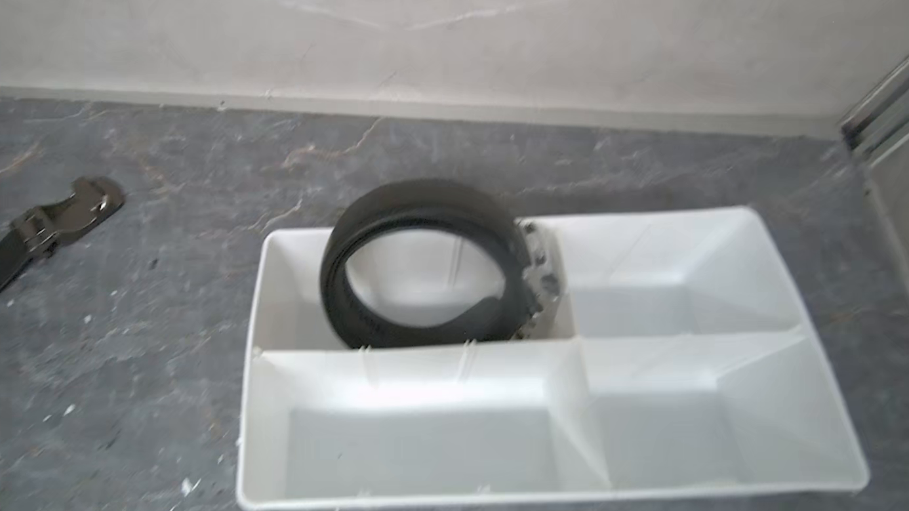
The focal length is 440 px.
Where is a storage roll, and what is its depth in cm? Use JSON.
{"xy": [364, 236], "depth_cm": 25.1}
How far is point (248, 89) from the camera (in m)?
0.457
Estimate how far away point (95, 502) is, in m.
0.298
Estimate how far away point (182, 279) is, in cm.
36.8
